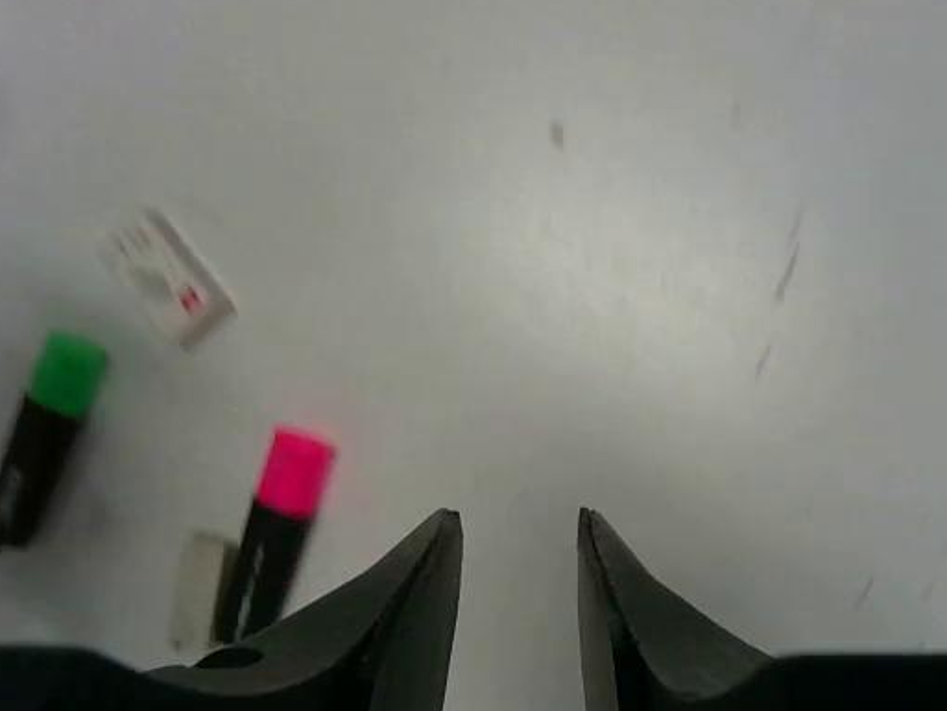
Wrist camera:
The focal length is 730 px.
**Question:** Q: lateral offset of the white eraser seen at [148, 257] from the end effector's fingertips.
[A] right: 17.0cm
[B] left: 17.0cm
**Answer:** [B] left: 17.0cm

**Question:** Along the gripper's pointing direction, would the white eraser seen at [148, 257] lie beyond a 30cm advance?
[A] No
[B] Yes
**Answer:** [A] No

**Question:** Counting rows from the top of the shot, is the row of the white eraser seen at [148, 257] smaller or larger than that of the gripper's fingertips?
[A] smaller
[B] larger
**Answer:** [A] smaller

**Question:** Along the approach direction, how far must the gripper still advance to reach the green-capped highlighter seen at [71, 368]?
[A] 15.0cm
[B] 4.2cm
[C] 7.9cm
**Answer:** [A] 15.0cm

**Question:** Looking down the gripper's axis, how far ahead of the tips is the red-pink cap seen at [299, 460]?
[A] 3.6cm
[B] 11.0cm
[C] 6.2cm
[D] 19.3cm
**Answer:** [B] 11.0cm

